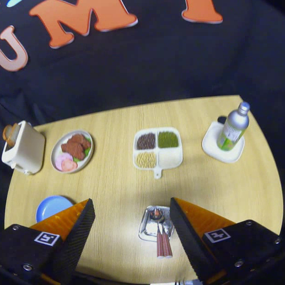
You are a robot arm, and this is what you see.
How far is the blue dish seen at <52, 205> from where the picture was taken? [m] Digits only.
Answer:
0.430
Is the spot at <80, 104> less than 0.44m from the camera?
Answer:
No.
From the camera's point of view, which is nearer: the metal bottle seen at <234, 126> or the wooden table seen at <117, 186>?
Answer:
metal bottle
